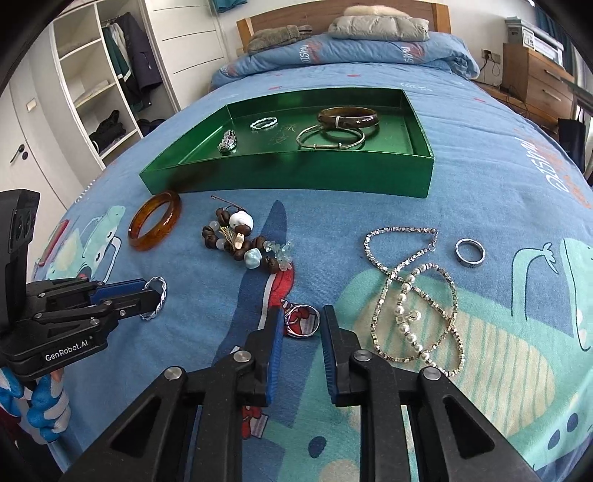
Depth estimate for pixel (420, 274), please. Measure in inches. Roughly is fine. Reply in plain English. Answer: About 4 inches.
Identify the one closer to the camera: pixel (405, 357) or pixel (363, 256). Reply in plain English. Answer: Pixel (405, 357) is closer to the camera.
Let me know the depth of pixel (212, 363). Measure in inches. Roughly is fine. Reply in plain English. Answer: The camera is 4 inches from pixel (212, 363).
